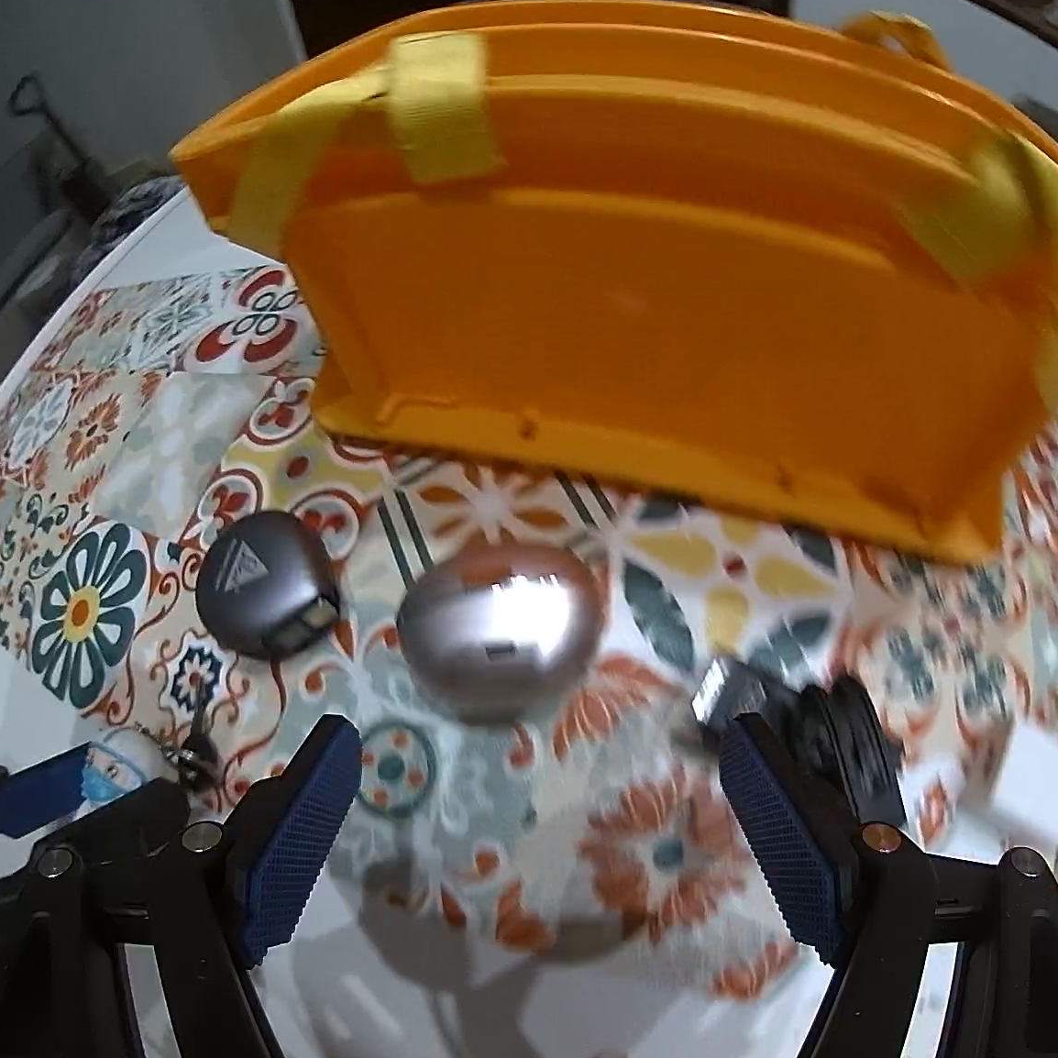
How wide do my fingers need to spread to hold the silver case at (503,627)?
0.062 m

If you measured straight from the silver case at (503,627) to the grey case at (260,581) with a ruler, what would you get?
0.086 m

